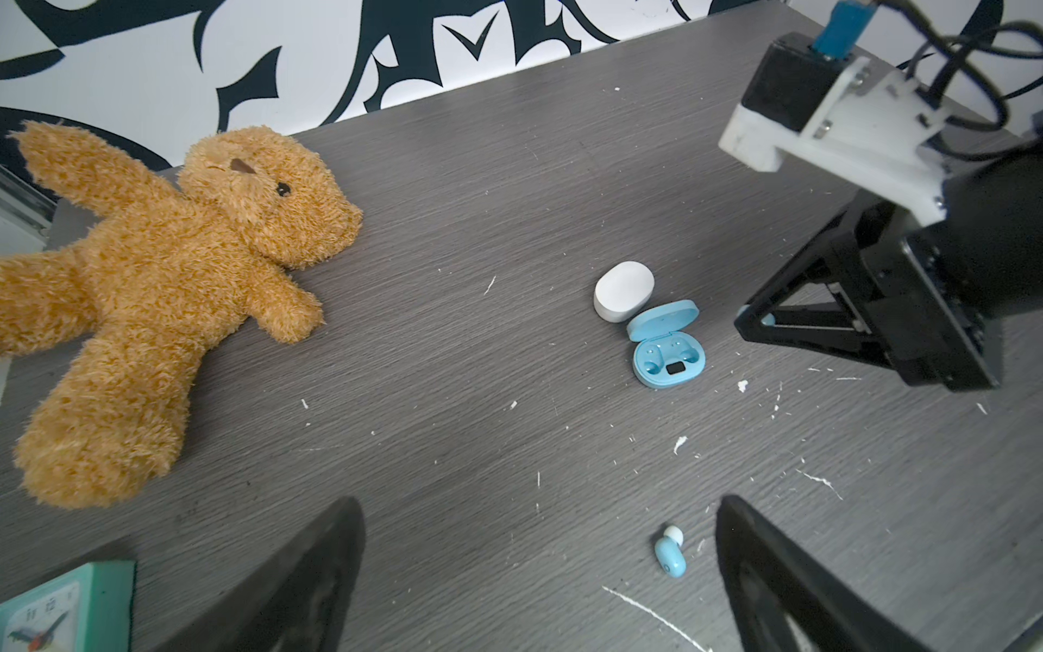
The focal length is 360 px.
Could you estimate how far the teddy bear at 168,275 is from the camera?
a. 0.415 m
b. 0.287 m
b
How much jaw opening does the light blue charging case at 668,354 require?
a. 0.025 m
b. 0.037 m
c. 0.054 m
c
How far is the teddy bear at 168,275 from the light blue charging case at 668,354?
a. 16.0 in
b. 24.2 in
a
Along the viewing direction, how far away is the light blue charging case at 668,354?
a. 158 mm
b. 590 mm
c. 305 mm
c
